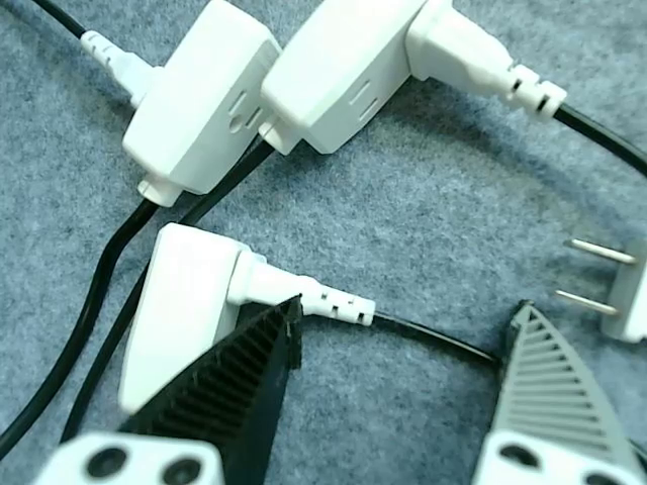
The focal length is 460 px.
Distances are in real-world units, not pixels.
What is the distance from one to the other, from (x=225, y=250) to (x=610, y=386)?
122 millimetres

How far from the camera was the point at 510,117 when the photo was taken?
0.145 meters

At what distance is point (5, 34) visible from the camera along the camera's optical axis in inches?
7.30

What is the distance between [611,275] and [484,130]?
0.058 m

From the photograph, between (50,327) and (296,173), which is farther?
(50,327)

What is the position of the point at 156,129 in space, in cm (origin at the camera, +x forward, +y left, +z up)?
(13.3, 4.9, 3.3)

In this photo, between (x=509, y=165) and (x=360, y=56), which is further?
(x=509, y=165)

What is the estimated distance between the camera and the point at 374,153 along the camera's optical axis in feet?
0.505

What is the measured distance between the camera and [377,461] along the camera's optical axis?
5.98 inches

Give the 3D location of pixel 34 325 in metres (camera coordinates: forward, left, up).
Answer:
(0.184, 0.116, -0.033)

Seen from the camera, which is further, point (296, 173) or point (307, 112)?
point (296, 173)

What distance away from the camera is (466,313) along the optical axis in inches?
5.79

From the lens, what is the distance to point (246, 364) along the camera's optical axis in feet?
0.343

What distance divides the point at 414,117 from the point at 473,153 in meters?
0.022

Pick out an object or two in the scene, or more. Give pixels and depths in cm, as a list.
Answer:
- loose two-prong plug [617,288]: 13.3 cm

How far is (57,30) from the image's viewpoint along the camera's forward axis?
7.12 inches

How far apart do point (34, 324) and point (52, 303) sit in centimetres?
1.2

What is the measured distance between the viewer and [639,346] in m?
0.136
